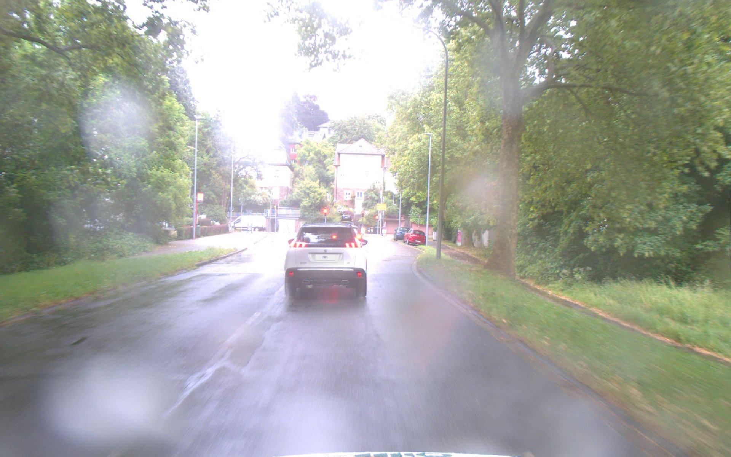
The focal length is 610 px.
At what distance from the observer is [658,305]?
22.0 meters

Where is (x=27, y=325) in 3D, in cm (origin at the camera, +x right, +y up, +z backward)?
(-557, -155, -997)

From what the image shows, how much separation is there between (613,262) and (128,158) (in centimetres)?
2451

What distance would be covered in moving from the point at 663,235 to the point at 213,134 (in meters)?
58.9

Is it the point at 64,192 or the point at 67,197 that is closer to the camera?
the point at 64,192

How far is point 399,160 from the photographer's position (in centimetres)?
5989

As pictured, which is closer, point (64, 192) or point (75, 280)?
point (75, 280)

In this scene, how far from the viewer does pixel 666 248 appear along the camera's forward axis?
2685 cm

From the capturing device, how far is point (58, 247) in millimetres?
25552

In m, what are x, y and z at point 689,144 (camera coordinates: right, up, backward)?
(9.71, 2.33, -18.78)

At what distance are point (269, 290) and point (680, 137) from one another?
43.0 feet

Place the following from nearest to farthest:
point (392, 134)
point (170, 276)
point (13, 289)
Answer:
1. point (13, 289)
2. point (170, 276)
3. point (392, 134)

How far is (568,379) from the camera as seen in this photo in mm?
6372

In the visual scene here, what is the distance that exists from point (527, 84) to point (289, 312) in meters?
13.4

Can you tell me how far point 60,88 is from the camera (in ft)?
60.4

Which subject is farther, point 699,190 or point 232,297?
point 699,190

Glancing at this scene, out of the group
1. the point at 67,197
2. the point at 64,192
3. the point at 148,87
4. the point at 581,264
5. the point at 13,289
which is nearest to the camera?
the point at 13,289

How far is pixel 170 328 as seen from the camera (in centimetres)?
900

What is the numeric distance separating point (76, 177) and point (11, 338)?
694 inches

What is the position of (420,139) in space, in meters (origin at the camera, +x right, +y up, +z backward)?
(4.10, 6.77, -51.27)

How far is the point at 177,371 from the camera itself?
20.8 feet

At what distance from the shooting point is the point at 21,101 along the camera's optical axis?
21963 millimetres

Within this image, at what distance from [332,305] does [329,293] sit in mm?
237
